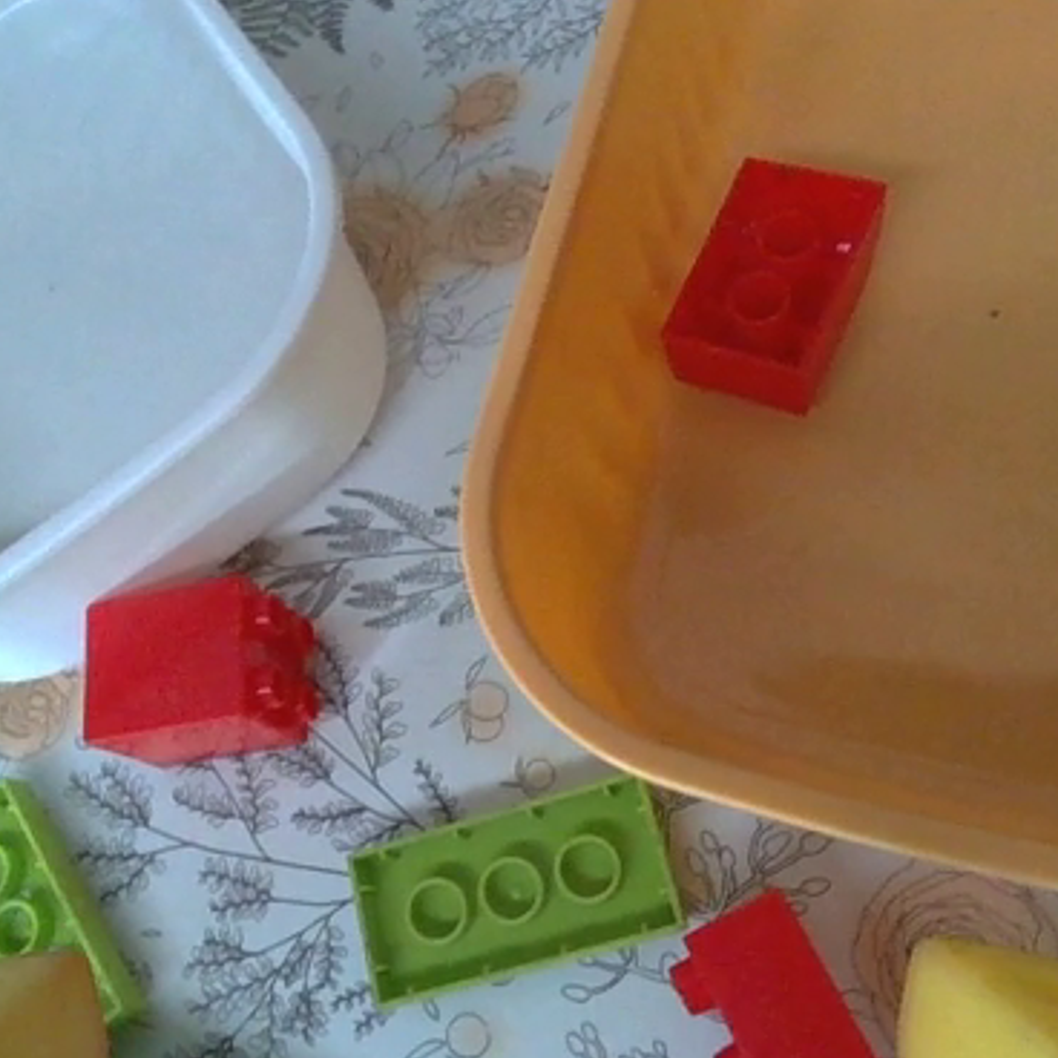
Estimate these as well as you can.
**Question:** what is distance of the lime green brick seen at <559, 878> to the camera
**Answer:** Maybe 9 inches.

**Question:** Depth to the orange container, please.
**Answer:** 9 inches or so.

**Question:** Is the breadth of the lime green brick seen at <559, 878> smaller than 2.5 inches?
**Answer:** yep

